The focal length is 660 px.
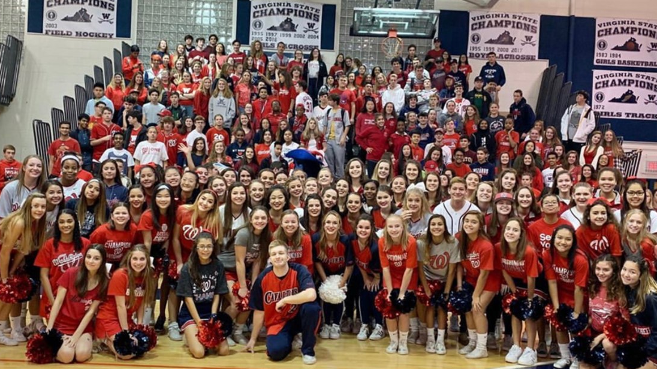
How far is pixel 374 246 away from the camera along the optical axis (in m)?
5.98

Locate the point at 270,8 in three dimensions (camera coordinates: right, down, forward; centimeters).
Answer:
(-132, -404, 1519)

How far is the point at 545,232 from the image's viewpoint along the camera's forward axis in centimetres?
565

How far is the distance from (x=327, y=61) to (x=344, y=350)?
10.5 meters

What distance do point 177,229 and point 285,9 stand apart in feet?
34.0

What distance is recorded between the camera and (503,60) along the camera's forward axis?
15303 millimetres

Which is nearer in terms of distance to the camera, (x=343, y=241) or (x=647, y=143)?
(x=343, y=241)

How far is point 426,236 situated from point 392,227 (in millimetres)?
361

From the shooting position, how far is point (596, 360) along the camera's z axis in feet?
16.6

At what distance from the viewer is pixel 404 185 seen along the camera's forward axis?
21.3 feet

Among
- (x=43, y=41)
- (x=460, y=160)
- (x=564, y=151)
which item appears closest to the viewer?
(x=460, y=160)

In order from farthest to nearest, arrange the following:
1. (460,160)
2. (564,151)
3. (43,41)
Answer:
1. (43,41)
2. (564,151)
3. (460,160)

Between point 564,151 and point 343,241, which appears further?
point 564,151

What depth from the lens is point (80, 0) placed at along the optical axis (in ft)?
48.6

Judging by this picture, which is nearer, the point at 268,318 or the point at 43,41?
the point at 268,318

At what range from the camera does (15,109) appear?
1467cm

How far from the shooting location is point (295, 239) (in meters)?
5.68

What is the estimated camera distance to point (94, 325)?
5245 millimetres

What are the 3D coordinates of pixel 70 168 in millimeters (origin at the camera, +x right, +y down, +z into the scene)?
(-2458, -157, 6346)

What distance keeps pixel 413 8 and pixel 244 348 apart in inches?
430

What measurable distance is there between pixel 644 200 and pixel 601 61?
10.5m

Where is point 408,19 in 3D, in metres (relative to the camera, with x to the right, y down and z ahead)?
(1.49, -3.07, 12.34)

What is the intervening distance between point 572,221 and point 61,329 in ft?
14.5
